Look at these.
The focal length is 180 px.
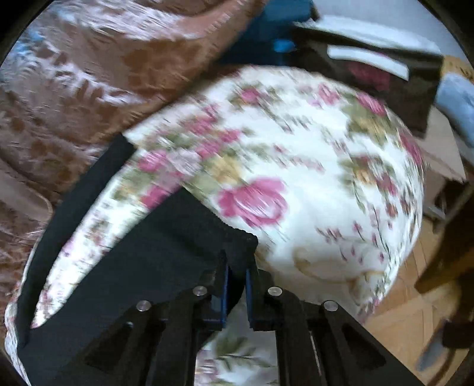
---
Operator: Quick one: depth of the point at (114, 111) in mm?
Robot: 322 millimeters, roughly.
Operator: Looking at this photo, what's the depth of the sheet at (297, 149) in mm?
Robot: Maybe 193 millimeters.
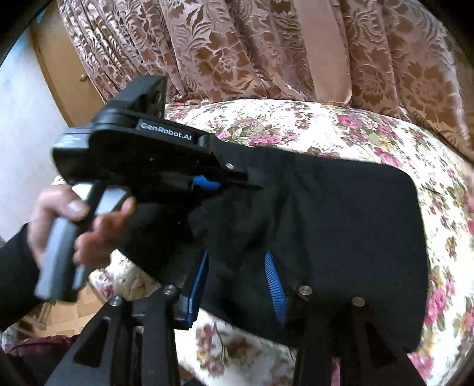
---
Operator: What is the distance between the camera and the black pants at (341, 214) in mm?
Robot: Looks like 143 millimeters.
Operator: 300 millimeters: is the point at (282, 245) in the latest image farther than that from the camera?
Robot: No.
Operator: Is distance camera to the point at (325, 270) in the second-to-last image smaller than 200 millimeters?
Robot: Yes.
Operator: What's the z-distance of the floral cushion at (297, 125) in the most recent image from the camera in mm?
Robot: Depth: 348 millimeters.
